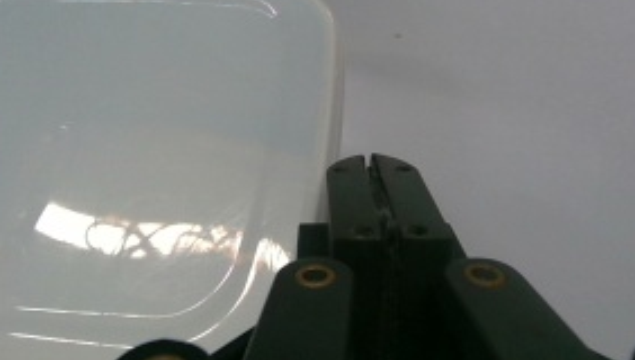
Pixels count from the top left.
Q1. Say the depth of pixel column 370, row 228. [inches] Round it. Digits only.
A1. 3

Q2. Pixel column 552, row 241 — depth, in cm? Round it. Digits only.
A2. 16

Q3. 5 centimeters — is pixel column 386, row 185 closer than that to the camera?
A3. No

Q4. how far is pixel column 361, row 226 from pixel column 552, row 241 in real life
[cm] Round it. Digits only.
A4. 11

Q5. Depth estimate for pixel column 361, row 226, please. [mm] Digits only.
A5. 83

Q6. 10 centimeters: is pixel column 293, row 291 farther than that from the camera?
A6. No

